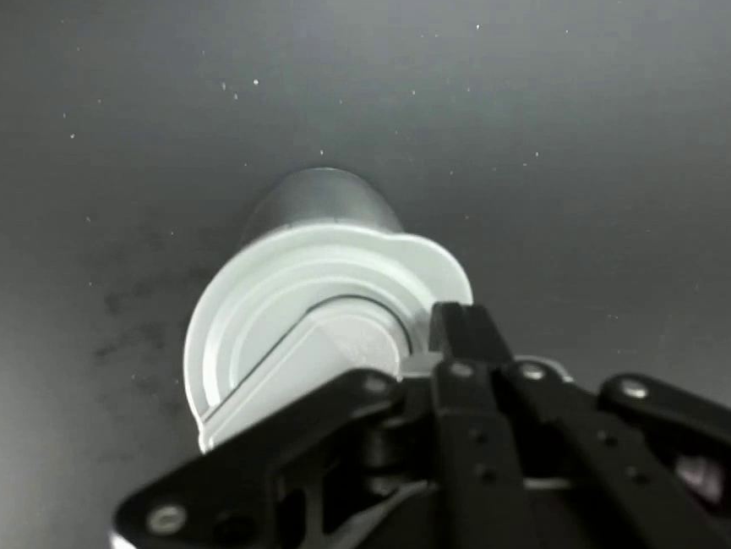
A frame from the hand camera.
Between the spot at (x=630, y=386) and the nozzle seen at (x=347, y=342), the more distant from the lens is the nozzle seen at (x=347, y=342).
The nozzle seen at (x=347, y=342) and the spot at (x=204, y=255) sit about 10.2in from each other.
The actual distance between the spot at (x=42, y=44) and the spot at (x=246, y=52) is close to 4.9in.
The 3D distance between the spot at (x=242, y=30) and the spot at (x=503, y=299) comes to 9.7in.
The spot at (x=630, y=386) lies at a distance from the spot at (x=596, y=161) of about 13.0in.
Relative to the camera, the spot at (x=242, y=30) sits at a depth of 15.1in.
